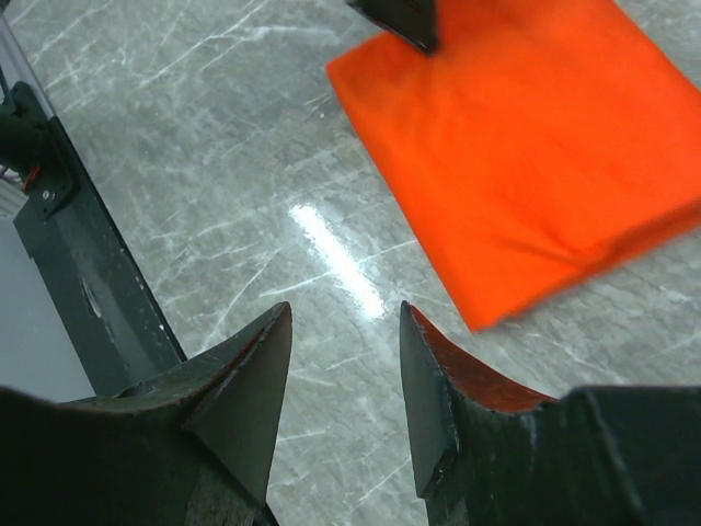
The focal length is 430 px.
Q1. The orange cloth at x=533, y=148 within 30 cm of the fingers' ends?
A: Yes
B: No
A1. A

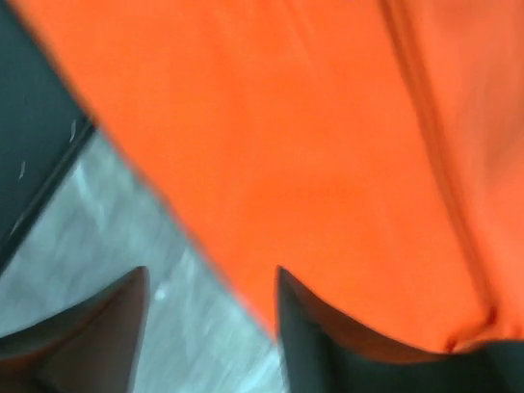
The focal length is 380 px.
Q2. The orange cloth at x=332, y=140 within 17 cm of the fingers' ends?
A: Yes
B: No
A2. A

